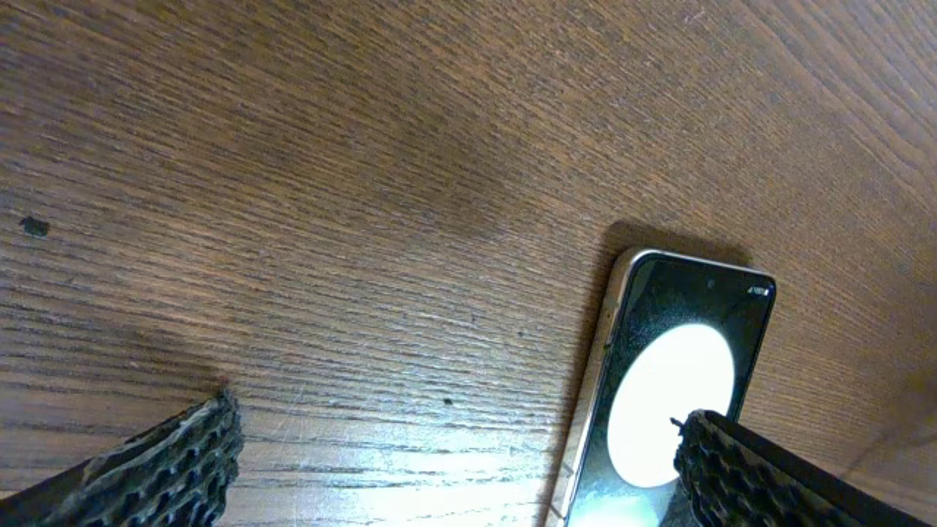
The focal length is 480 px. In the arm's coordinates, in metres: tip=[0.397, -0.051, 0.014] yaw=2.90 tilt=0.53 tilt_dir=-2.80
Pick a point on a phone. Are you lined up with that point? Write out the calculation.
Phone: at (688, 305)
Spot straight below the gripper: (417, 380)
Gap right in the image ≈ 0.087 m
Gap up in the image ≈ 0.012 m
Image right, in the arm's axes = (cos(yaw), sin(yaw)) = (cos(2.90), sin(2.90)) = (-0.971, 0.239)
Image up, in the arm's axes = (-sin(yaw), cos(yaw)) = (-0.239, -0.971)
Move = gap right × image right + gap up × image up = 0.087 × (-0.971, 0.239) + 0.012 × (-0.239, -0.971) = (-0.087, 0.009) m
Target = tip + move = (0.397, -0.051) + (-0.087, 0.009) = (0.310, -0.042) m
Distance to move = √((-0.087)² + 0.009²) = 0.087 m
Lined up (within 0.02 m)? 0.087 ≥ 0.02, so no
